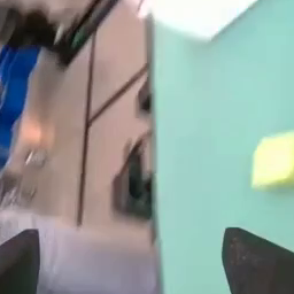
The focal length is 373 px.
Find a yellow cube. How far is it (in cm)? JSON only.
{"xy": [278, 161], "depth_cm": 26.2}
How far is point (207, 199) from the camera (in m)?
0.33
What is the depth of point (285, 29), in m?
0.31
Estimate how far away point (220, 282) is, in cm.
29.0
